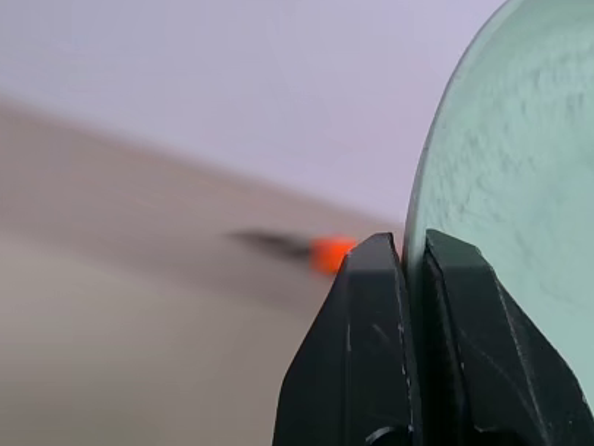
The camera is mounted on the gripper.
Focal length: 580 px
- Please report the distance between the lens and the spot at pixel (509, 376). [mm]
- 64 millimeters
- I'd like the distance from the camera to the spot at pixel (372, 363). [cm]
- 6.6 centimeters
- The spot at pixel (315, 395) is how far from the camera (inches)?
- 2.5 inches
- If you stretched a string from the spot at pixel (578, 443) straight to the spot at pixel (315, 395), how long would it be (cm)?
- 2.9 centimeters
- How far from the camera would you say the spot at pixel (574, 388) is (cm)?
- 6.3 centimeters
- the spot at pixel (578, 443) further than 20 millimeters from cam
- Yep
